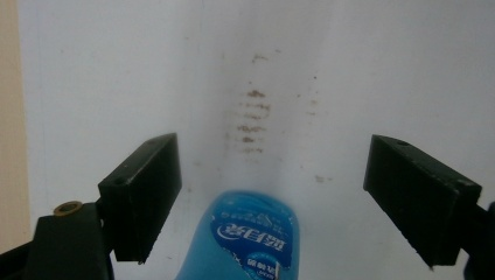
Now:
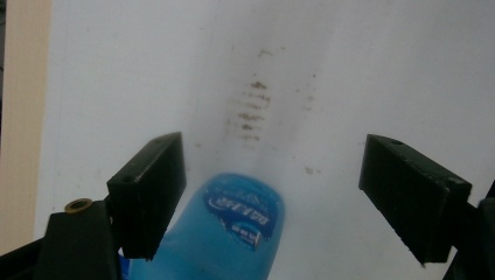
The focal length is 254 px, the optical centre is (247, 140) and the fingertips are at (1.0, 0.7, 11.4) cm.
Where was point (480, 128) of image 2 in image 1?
out of view
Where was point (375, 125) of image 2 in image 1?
[383, 126]
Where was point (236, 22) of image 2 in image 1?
[224, 27]
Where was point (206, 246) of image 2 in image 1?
out of view
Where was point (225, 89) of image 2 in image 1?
[220, 101]
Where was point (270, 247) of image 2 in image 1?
[291, 277]
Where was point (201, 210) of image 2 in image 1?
[211, 244]
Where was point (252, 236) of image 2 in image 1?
[271, 268]
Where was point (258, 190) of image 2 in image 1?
[268, 208]
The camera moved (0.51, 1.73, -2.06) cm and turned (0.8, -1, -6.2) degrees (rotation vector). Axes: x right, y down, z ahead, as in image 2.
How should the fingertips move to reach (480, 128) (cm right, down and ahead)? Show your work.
In image 1: out of view, so can't triangulate
Depth ≈ 22.9 cm
Right of the camera ≈ 21.2 cm
Down from the camera ≈ -1.0 cm
From the fingertips = (right, down, depth) - fingertips = (21.2, -1.0, 22.9) - (1.0, 0.7, 11.4) = (20.2, -1.7, 11.5) cm
If I closed now, would that point be between the fingertips? no
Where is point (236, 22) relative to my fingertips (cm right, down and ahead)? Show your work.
In image 1: (224, 27)
Lens distortion: small
Corrected for the turn = (224, 27) rotated by (-0.8, 1, 6.2) degrees = (241, 30)
Disparity in y = 30 - 22 = 8 px, too small to triangulate
Depth ≈ 25.5 cm
Right of the camera = (x - centre x) * depth / focal length = (236 - 247) * 25.5 / 254 = -1.1 cm
Down from the camera = (y - centre y) * depth / focal length = (22 - 140) * 25.5 / 254 = -11.8 cm
From the fingertips = (right, down, depth) - fingertips = (-1.1, -11.8, 25.5) - (1.0, 0.7, 11.4) = (-2.1, -12.5, 14.1) cm
If I closed now, would that point be between the fingertips? no
